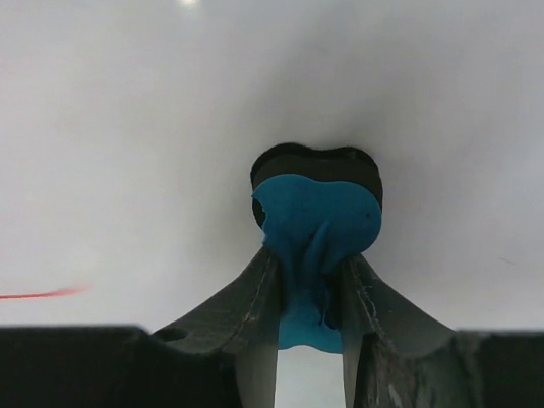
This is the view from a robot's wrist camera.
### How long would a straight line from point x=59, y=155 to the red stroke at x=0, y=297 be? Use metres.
About 0.070m, straight-line.

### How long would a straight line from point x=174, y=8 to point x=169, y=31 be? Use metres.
About 0.006m, straight-line.

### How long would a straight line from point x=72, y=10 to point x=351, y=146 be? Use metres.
About 0.081m, straight-line.

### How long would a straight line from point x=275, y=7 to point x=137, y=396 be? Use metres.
About 0.094m, straight-line.

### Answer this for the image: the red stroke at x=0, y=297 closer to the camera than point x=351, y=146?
no

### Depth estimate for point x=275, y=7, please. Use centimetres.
The camera is 10.6cm from point x=275, y=7.

